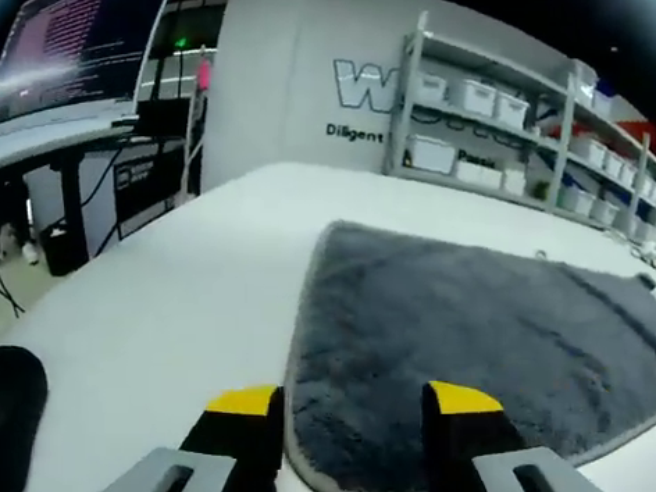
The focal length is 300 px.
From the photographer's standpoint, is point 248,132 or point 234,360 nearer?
point 234,360

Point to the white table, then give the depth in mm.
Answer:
(164, 314), 174 mm

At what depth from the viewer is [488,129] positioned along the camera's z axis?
270.0 centimetres

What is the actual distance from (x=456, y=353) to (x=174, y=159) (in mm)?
2729

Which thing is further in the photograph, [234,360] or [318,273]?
[318,273]

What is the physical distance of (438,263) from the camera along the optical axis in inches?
12.33

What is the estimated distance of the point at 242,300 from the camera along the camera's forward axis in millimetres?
205

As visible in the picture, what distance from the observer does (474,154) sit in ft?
9.35

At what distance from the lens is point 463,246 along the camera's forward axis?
385 millimetres

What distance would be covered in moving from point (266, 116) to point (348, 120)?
32.15 inches

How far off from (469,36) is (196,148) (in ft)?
10.09

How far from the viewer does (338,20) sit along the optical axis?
235.1 cm

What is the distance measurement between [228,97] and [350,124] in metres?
1.28

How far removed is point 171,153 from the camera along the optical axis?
2242mm

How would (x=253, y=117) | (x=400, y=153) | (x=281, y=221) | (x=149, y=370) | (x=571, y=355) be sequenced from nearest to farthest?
(x=149, y=370) < (x=571, y=355) < (x=281, y=221) < (x=400, y=153) < (x=253, y=117)

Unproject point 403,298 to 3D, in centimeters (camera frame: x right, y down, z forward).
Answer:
(6.2, 4.2, 23.3)

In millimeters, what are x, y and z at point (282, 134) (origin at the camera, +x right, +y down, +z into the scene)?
(-461, -1113, 2770)

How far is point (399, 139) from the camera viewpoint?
2176 mm
